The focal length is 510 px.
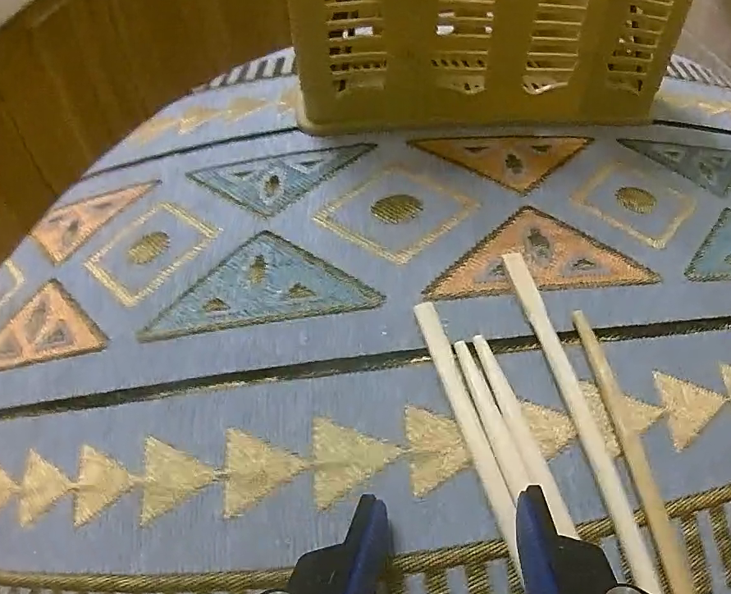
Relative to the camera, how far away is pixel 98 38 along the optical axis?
84.0 centimetres

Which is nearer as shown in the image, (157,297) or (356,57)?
(157,297)

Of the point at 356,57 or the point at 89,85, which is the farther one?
the point at 89,85

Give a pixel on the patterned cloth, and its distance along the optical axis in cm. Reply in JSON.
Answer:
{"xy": [210, 349], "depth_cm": 16.3}

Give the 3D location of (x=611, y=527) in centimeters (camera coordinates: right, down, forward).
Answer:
(6.6, 6.2, 11.4)

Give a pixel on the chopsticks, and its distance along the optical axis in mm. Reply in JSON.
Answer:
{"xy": [513, 420], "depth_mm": 137}

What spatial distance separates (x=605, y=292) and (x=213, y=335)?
0.136 metres

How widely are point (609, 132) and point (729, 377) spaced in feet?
0.461

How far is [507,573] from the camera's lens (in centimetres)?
11.1

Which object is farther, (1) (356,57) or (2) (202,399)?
(1) (356,57)

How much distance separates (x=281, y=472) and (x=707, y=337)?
0.150 m

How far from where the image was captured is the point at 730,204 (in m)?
0.191

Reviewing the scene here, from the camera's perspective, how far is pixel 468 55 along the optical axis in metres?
0.199

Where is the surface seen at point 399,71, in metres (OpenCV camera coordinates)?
(0.011, -0.100, 0.206)

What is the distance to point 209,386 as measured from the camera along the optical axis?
155mm

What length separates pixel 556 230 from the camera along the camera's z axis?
0.599 ft

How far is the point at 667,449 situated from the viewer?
0.414ft

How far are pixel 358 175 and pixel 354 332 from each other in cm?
7.8

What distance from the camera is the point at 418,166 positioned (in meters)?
0.209
